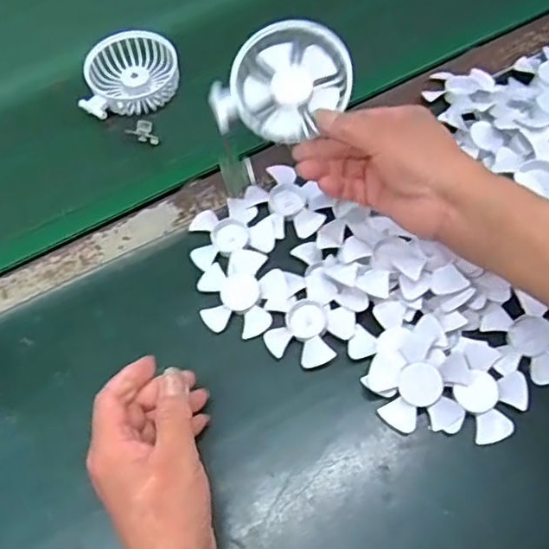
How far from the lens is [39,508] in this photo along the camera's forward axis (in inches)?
16.34

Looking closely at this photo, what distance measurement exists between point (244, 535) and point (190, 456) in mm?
96

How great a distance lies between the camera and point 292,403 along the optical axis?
440 mm

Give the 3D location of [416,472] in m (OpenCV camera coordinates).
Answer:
(0.103, 0.144, 0.420)

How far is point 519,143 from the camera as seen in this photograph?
1.619 ft

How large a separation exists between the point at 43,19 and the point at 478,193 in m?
0.541

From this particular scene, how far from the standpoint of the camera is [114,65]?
22.64 inches

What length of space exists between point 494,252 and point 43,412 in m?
0.350

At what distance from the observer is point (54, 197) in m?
0.539

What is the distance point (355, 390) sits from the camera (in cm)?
44.2

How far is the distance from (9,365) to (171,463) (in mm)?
194

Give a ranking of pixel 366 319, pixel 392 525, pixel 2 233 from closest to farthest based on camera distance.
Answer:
1. pixel 392 525
2. pixel 366 319
3. pixel 2 233

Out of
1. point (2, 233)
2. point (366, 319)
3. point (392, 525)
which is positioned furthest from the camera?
point (2, 233)

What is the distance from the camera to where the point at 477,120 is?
0.516m

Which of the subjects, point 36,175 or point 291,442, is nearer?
point 291,442

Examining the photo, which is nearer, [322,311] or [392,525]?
[392,525]

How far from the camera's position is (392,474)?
0.419 meters

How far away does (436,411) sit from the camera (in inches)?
16.98

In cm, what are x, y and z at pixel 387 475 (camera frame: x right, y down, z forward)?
(8.2, 14.6, 41.9)

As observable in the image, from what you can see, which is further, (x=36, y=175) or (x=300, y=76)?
(x=36, y=175)

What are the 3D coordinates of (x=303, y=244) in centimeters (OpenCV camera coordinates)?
(2.4, -2.5, 48.5)

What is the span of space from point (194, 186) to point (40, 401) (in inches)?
8.92

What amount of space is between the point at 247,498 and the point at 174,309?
0.159 m
